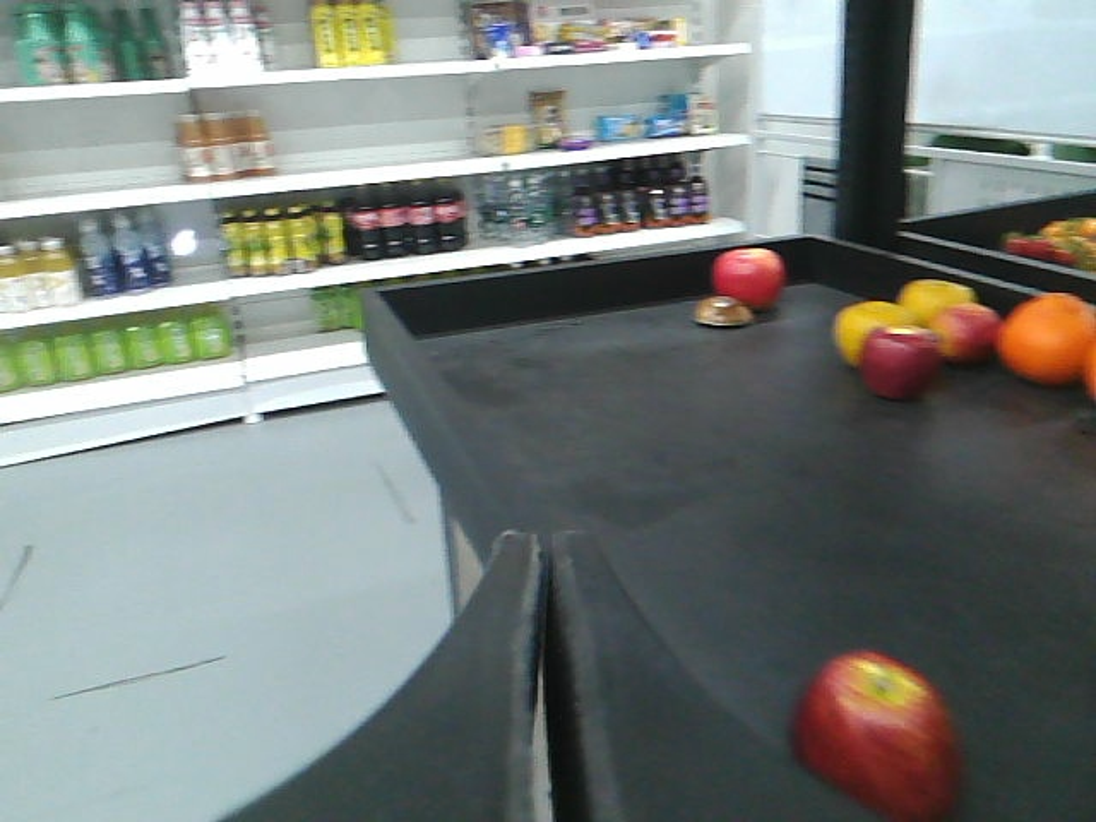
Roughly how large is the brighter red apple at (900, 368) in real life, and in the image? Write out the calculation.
Real size ~ 7.6 cm
Opposite edges: (900, 326), (900, 399)
Size in pixels = 399 - 326 = 73 px
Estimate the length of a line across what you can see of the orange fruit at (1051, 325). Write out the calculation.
Real size ~ 9.7 cm
Opposite edges: (1028, 379), (1066, 293)
Size in pixels = sqrt((1066 - 1028)**2 + (379 - 293)**2) = 94 px
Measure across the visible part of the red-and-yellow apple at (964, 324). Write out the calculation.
Real size ~ 6.8 cm
Opposite edges: (964, 303), (964, 363)
Size in pixels = 363 - 303 = 60 px
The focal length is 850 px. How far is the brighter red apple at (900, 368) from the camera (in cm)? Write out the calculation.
Depth = focal length * real size / size in pixels = 850 * 7.6 / 73 = 88.5 cm
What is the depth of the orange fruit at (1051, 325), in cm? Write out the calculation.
Depth = focal length * real size / size in pixels = 850 * 9.7 / 94 = 87.7 cm
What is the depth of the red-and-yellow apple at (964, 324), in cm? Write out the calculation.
Depth = focal length * real size / size in pixels = 850 * 6.8 / 60 = 96.3 cm
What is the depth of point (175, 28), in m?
2.580
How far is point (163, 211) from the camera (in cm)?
274.7
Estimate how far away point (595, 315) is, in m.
1.212
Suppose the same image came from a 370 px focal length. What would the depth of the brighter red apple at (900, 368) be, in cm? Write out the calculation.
Depth = focal length * real size / size in pixels = 370 * 7.6 / 73 = 38.5 cm
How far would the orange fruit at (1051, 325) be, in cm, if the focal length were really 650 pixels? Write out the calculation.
Depth = focal length * real size / size in pixels = 650 * 9.7 / 94 = 67.1 cm
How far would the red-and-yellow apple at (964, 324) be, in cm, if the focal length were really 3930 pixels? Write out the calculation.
Depth = focal length * real size / size in pixels = 3930 * 6.8 / 60 = 445.4 cm
